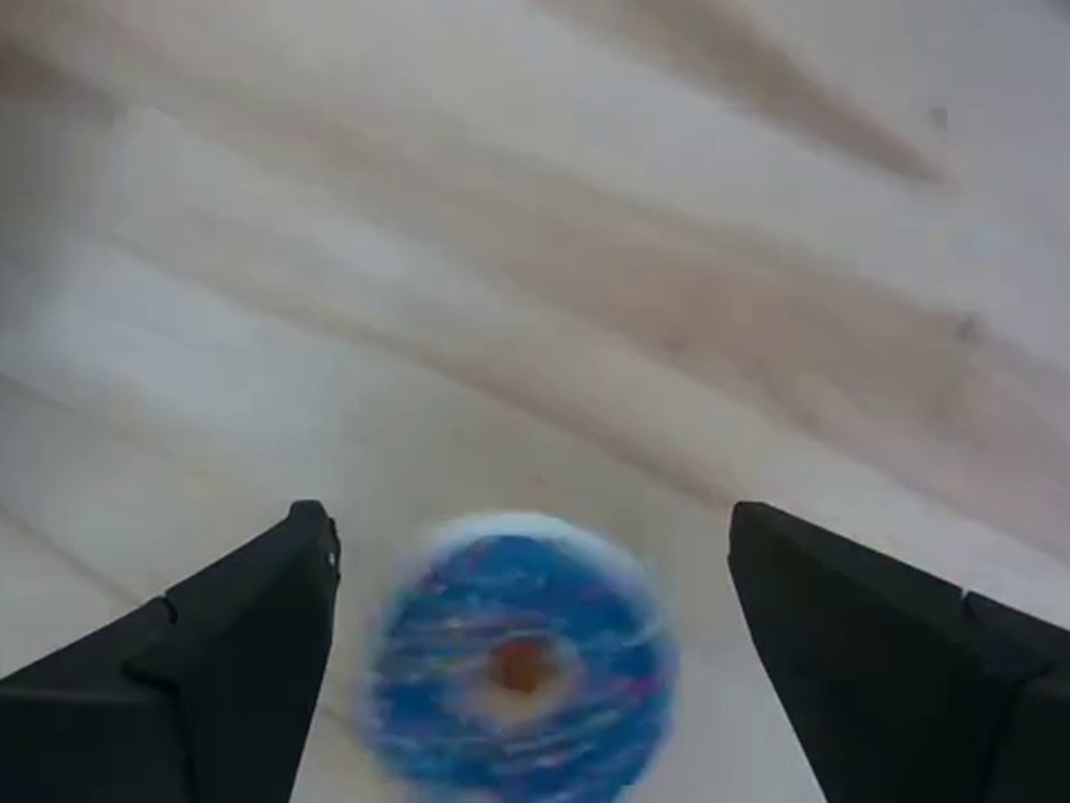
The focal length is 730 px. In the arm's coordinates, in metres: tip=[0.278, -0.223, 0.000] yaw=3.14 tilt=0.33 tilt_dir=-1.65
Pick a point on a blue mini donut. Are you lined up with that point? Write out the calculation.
Blue mini donut: at (518, 656)
Going straight down, the gripper lands at: (534, 520)
Gap right in the image ≈ -0.004 m
Gap up in the image ≈ -0.016 m
Image right, in the arm's axes = (cos(yaw), sin(yaw)) = (cos(3.14), sin(3.14)) = (-1.000, 0.002)
Image up, in the arm's axes = (-sin(yaw), cos(yaw)) = (-0.002, -1.000)
Move = gap right × image right + gap up × image up = -0.004 × (-1.000, 0.002) + (-0.016) × (-0.002, -1.000) = (0.004, 0.016) m
Target = tip + move = (0.278, -0.223) + (0.004, 0.016) = (0.282, -0.207) m
Length of the move = √(0.004² + 0.016²) = 0.016 m
Lined up (within 0.02 m)? 0.016 < 0.02, so yes
